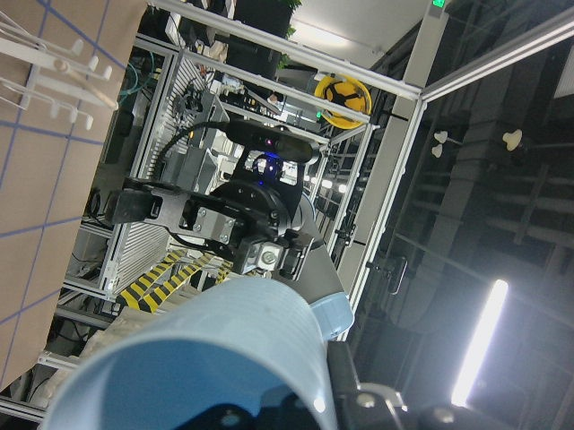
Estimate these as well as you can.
I'd like the distance from the camera to the point at (122, 30). Report lengths in inches. Round it. Format: JSON
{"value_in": 46}
I'd like the distance from the camera to the point at (131, 356). Report lengths in inches. Round it. Format: JSON
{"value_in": 6}
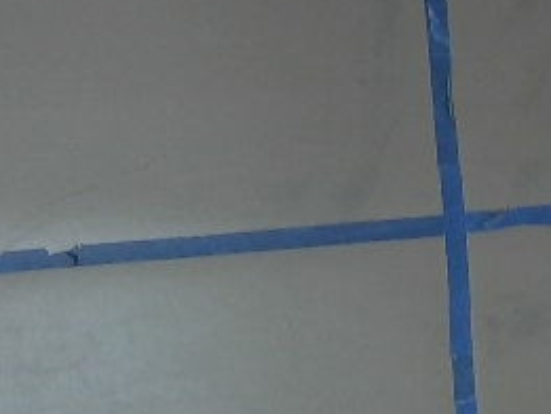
I'd like the distance from the camera to the point at (203, 246). Report lengths in inches. Round it. Format: JSON
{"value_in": 18}
I'd like the distance from the camera to the point at (277, 174). Report lengths in inches. Round it. Format: JSON
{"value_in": 18}
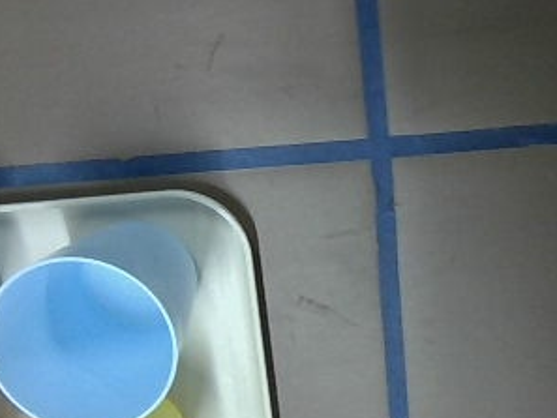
I'd like the distance from the camera to the point at (366, 164). Report lengths in inches. Round it. Format: JSON
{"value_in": 16}
I'd like the distance from the camera to the point at (430, 285). Report lengths in inches. Round it. Format: JSON
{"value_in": 17}
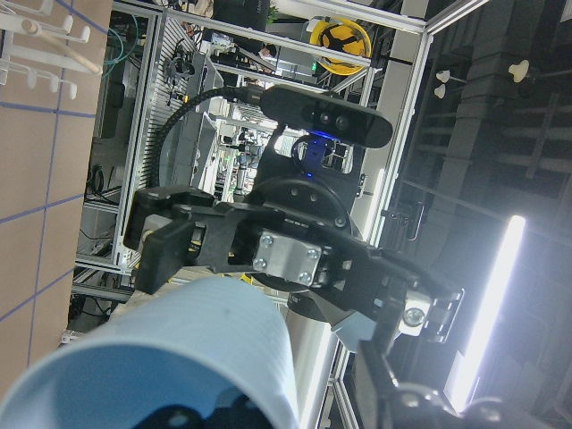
I'd like the distance from the camera to the point at (297, 218). Report lengths in inches. Round it. Format: JSON
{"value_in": 9}
I'd like the distance from the camera to the point at (148, 198). Report lengths in inches. Round it. Format: JSON
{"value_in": 8}
